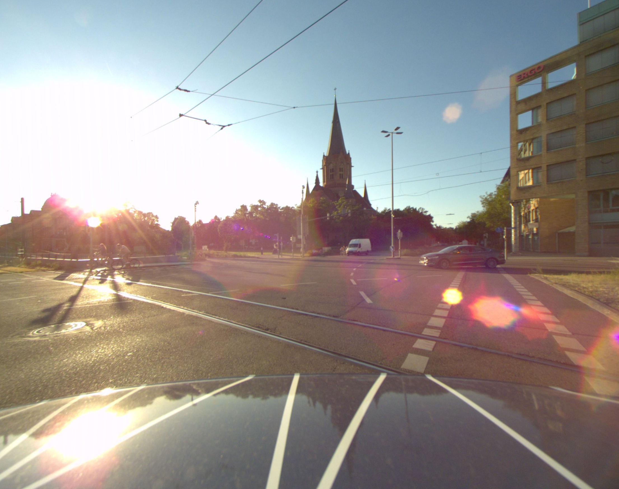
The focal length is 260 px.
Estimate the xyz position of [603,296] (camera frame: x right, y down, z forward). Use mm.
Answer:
(7938, 1415, 7373)

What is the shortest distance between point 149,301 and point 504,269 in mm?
18779

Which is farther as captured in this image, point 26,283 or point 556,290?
point 26,283

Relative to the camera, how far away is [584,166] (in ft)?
92.7

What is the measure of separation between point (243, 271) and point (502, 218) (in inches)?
1713

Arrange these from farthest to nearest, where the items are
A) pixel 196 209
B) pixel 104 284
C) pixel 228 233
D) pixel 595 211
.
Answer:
pixel 196 209 > pixel 228 233 > pixel 595 211 > pixel 104 284

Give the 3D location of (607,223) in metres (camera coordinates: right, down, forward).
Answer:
(30.17, -2.15, 27.68)

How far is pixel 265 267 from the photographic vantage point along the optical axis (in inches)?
744

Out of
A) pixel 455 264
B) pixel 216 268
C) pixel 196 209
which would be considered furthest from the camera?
pixel 196 209

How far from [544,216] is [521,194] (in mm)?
10624

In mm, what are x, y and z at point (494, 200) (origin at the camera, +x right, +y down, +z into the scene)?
(29716, -7150, 43017)

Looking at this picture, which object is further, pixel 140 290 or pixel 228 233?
pixel 228 233

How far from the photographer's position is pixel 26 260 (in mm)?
25934

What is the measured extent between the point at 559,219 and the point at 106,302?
2033 inches

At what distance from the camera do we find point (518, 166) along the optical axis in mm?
32632

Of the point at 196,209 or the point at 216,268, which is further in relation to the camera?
the point at 196,209

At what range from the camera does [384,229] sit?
255ft

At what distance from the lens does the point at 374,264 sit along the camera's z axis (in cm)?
2132

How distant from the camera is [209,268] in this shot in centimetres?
1822

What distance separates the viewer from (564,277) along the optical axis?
40.5ft

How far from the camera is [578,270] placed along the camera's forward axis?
50.6 feet

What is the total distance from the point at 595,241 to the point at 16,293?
45.2m

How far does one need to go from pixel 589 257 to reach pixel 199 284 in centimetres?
3727
